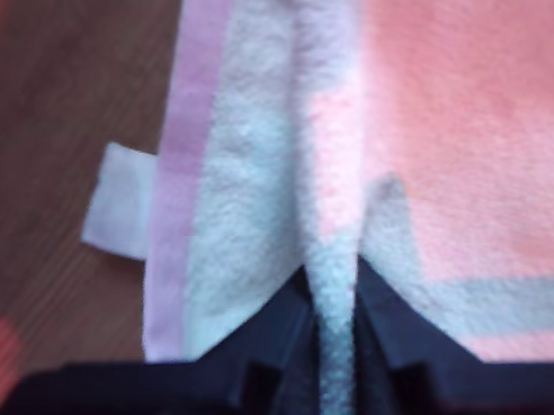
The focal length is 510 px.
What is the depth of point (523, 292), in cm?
15.7
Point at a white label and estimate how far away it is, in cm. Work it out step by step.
Position in the image: (119, 203)
Edges: (111, 252), (139, 151)
Size in pixels = √((139 - 111)² + (252 - 151)²) = 105 px
Real size ≈ 3.0 cm
Depth = focal length × real size / size in pixels = 510 × 3.0 / 105 = 14.6 cm
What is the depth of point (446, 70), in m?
0.155
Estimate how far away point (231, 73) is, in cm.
15.2
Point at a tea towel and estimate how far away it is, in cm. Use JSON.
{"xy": [480, 68], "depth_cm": 15.6}
